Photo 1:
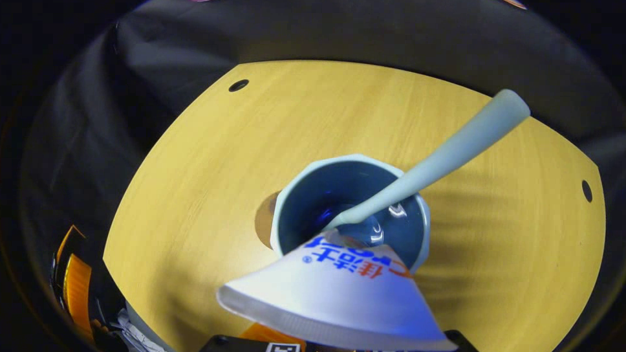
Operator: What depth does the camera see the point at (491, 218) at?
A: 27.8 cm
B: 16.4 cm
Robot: B: 16.4 cm
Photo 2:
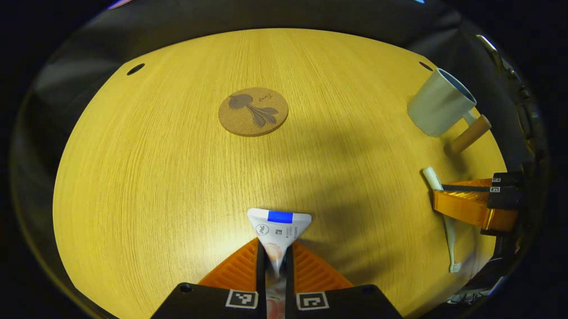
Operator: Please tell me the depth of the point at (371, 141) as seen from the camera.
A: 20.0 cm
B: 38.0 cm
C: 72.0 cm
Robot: A: 20.0 cm
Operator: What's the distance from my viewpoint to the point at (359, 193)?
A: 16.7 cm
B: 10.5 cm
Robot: A: 16.7 cm
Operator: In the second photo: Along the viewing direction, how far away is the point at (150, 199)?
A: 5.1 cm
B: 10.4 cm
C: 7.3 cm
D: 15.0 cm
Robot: D: 15.0 cm
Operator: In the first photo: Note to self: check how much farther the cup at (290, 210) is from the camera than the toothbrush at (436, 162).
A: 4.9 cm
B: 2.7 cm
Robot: A: 4.9 cm
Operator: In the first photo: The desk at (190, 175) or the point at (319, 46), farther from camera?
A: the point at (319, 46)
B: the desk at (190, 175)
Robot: A: the point at (319, 46)
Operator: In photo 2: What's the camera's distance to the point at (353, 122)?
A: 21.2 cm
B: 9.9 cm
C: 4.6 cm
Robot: A: 21.2 cm
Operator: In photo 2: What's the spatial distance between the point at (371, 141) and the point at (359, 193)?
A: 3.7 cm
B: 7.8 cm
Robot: B: 7.8 cm
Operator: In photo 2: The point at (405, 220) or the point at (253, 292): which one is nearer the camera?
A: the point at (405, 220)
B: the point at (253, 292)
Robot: B: the point at (253, 292)
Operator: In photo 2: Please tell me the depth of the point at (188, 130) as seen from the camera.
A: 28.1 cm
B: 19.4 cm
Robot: B: 19.4 cm
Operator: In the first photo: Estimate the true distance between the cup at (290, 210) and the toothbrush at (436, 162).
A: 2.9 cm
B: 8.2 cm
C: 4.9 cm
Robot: B: 8.2 cm
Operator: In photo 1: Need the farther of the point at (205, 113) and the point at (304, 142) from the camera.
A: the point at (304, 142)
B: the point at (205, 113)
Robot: B: the point at (205, 113)
